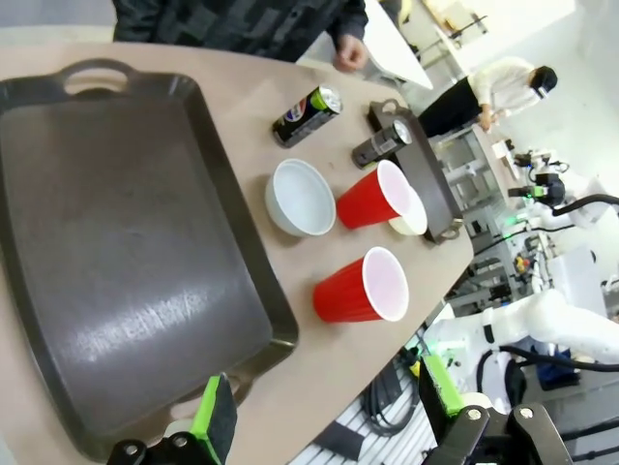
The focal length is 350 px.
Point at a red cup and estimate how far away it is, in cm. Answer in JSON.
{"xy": [338, 302], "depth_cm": 44.6}
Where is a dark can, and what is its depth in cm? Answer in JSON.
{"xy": [316, 108], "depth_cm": 47.9}
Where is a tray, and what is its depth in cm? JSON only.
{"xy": [147, 291], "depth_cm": 32.2}
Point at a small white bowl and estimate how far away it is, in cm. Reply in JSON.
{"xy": [300, 196], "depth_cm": 52.2}
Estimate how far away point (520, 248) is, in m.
2.339
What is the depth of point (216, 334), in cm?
36.1
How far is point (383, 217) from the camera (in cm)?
55.3
